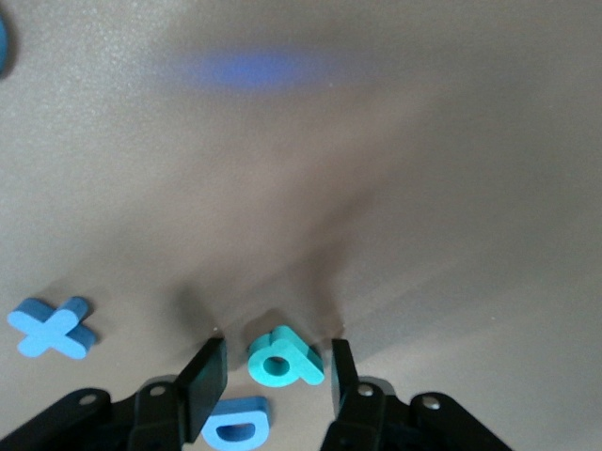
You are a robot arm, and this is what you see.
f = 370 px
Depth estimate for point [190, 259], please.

13.4 cm

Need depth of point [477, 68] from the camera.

11.1 cm

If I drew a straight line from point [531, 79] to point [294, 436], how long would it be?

18.4 cm

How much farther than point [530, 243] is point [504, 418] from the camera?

4.7 cm

